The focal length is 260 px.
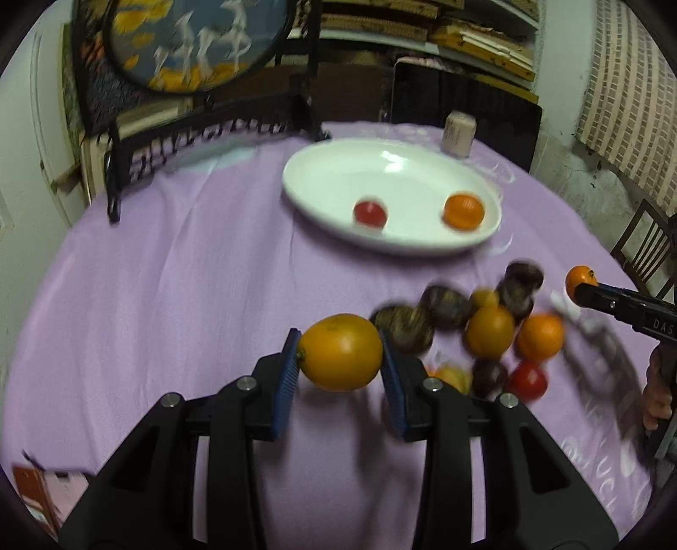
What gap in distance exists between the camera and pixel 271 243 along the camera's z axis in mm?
232

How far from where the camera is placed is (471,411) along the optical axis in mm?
62

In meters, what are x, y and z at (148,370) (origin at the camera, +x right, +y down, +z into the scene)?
(-0.134, 0.072, 0.136)

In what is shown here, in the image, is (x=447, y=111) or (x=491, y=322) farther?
(x=447, y=111)

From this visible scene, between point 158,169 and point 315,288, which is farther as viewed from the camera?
point 158,169

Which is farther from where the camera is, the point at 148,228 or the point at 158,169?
the point at 158,169

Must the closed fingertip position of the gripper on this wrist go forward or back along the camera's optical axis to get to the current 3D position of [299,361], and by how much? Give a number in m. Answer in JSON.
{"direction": "back", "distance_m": 0.022}

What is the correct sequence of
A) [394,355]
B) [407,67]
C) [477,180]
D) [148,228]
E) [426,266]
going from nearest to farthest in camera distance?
[394,355], [426,266], [148,228], [477,180], [407,67]

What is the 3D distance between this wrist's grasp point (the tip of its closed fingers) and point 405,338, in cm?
4.7

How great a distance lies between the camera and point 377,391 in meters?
0.15

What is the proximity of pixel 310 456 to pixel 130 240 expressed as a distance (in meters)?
0.29

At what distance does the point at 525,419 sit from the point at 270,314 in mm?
165

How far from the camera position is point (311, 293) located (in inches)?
7.71

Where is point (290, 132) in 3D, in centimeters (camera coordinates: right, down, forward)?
(-9.2, -26.1, 44.8)

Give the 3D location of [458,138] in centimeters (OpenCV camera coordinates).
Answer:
(23.8, -25.9, 43.3)

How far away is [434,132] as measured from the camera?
56.5cm

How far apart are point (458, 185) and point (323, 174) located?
186 millimetres

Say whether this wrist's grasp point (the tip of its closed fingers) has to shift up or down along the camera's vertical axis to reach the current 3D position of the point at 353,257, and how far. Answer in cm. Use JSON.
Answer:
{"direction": "up", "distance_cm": 4.5}

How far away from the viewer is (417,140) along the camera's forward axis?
1.651ft

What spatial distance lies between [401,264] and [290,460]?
17.7 cm

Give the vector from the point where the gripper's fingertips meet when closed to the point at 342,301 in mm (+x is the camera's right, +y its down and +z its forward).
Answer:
(3, -10, 63)

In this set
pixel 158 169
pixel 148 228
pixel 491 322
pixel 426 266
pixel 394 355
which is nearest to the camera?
pixel 394 355

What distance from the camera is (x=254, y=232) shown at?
244 millimetres

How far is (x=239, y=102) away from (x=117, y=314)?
359mm

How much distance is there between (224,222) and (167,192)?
0.451 ft

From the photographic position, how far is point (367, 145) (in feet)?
1.19

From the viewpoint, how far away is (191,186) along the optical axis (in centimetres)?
31.7
